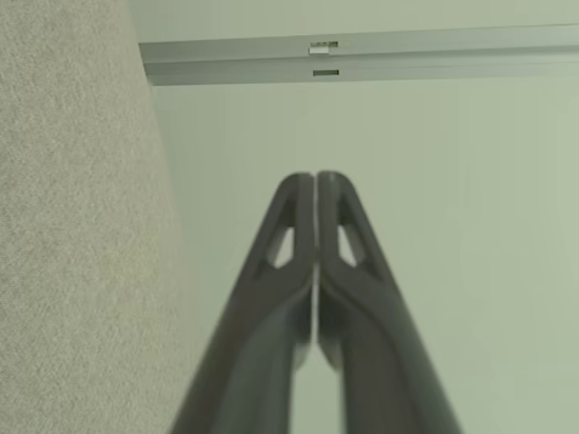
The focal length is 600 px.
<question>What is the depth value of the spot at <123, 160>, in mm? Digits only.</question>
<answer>363</answer>
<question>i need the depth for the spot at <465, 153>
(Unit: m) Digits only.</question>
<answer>0.84</answer>
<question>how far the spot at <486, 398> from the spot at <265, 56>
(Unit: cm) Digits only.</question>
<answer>84</answer>
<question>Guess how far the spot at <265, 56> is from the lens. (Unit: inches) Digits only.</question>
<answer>30</answer>
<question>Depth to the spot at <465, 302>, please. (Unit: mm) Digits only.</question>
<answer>1037</answer>
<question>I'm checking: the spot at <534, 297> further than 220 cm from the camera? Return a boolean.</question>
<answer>false</answer>
